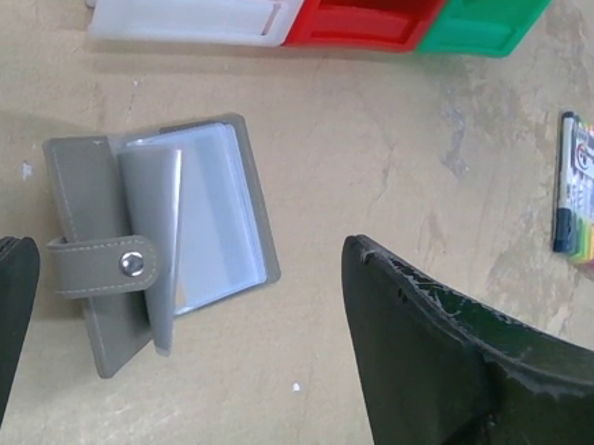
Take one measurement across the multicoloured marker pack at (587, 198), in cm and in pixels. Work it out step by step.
Physical size ≈ 14.4 cm
Edges: (587, 124), (587, 268)
Size in pixels = 268 − 124 = 144 px
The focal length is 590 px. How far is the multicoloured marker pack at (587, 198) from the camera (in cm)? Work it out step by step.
Depth = focal length × physical size / size in pixels = 590 × 14.4 / 144 = 59.0 cm
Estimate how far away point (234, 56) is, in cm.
36.7
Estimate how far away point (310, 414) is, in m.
0.37
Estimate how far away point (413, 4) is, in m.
0.40
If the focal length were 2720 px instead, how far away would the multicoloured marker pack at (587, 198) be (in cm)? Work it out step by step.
Depth = focal length × physical size / size in pixels = 2720 × 14.4 / 144 = 272.0 cm
